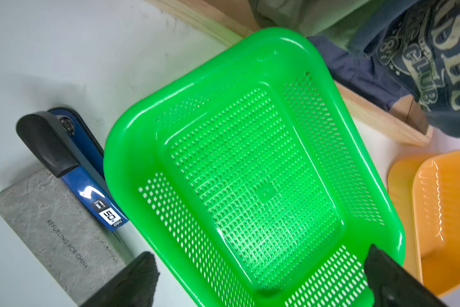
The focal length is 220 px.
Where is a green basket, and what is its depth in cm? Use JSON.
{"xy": [246, 185], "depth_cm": 33.8}
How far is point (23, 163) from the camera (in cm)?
25.6
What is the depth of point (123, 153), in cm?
20.5
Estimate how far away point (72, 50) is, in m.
0.267
